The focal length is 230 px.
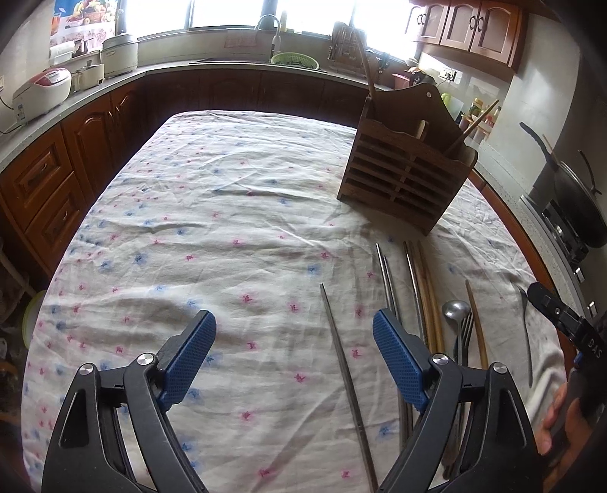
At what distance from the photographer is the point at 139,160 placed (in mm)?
296

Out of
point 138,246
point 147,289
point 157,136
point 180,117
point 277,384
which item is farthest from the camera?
point 180,117

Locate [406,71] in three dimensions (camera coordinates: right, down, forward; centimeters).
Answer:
(85.4, -132.8, 121.4)

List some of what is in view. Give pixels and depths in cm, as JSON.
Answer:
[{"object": "brown slatted wooden utensil holder", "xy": [406, 182], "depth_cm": 25.2}, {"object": "single grey metal chopstick", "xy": [342, 360], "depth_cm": 16.4}]

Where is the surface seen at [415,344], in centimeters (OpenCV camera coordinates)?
(4.9, 3.8, 7.8)

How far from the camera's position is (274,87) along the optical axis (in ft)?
3.495

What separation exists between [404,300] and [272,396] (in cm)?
15.2

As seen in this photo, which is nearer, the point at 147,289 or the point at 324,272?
the point at 147,289

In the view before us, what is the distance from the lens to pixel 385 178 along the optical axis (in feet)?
0.847

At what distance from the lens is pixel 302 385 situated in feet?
0.483

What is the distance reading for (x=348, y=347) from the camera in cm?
17.2

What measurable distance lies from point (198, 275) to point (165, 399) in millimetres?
142

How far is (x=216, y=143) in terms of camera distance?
0.351 meters

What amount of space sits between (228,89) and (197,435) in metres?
1.418

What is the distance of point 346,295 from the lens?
0.203 metres

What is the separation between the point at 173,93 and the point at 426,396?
1538 millimetres

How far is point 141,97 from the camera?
0.939m

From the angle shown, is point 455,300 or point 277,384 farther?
point 455,300
